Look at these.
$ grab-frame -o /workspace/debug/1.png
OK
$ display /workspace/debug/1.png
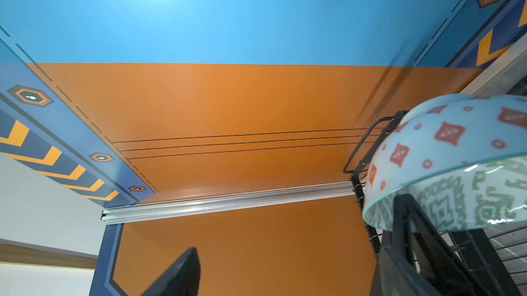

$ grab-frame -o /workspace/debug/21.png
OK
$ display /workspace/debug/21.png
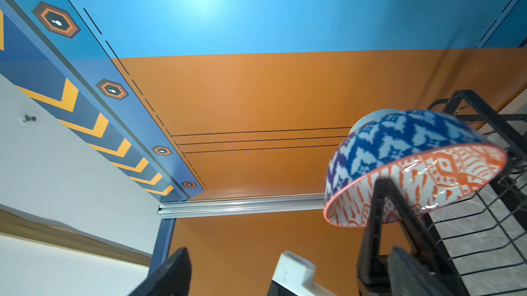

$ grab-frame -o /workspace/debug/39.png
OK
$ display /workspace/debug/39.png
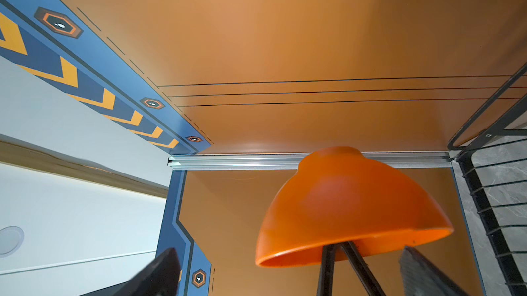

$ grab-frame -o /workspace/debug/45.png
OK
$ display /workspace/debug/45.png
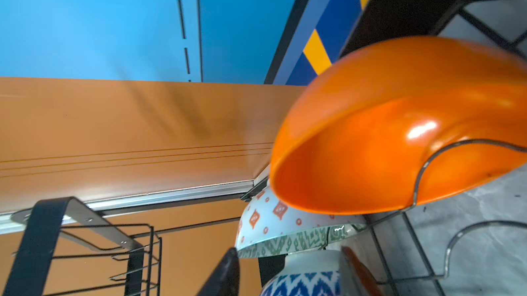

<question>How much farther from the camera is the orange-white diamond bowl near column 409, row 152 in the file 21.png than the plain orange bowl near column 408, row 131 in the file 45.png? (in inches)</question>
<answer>0.9 inches</answer>
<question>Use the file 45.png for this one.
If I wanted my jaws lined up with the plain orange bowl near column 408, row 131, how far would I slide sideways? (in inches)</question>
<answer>2.6 inches right</answer>
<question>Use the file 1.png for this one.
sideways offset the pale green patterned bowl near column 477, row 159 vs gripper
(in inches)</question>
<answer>2.9 inches right</answer>
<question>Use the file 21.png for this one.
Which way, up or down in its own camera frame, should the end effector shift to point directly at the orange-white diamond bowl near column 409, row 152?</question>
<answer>Up</answer>
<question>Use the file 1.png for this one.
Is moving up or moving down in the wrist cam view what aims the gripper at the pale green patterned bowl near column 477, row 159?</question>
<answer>Up</answer>
